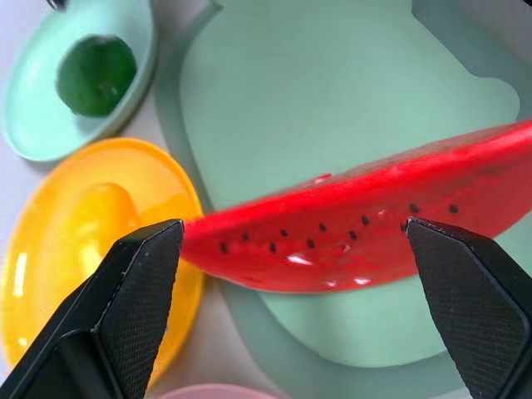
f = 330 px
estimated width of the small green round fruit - 54 millimeters.
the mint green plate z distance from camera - 305 millimeters.
